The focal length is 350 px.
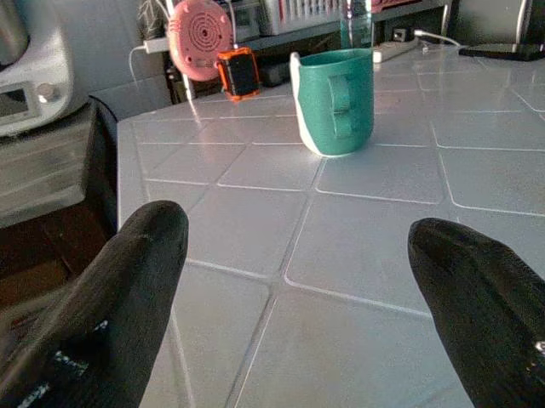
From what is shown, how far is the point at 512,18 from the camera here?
0.819 metres

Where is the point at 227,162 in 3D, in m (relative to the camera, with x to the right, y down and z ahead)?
(-0.056, -0.046, 0.400)

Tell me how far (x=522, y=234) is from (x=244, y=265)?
0.174 m

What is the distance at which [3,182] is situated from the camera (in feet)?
1.588

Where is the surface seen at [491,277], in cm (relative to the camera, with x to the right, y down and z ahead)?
(4.3, 1.5, 6.9)

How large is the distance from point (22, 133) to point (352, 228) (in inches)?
29.48

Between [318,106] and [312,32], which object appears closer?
[318,106]

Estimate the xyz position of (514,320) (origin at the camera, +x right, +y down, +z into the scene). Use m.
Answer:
(0.042, 0.021, 0.061)

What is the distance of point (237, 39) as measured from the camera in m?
0.759

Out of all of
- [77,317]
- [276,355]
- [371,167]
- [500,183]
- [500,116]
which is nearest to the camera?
[77,317]

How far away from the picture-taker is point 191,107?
67.9 cm

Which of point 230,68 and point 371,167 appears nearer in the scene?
point 371,167

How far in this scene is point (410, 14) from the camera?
0.904 meters

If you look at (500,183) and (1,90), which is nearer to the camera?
(500,183)

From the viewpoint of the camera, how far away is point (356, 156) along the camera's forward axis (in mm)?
348

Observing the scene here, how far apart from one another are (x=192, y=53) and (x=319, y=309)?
24.13 inches

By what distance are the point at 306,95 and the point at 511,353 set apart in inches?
11.61

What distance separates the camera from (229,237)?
26.6cm

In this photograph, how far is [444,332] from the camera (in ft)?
0.272

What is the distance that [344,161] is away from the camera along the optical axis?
1.134ft

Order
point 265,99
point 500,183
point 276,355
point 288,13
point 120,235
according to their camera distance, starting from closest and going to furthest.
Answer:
1. point 120,235
2. point 276,355
3. point 500,183
4. point 265,99
5. point 288,13

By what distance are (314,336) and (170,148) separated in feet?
1.252
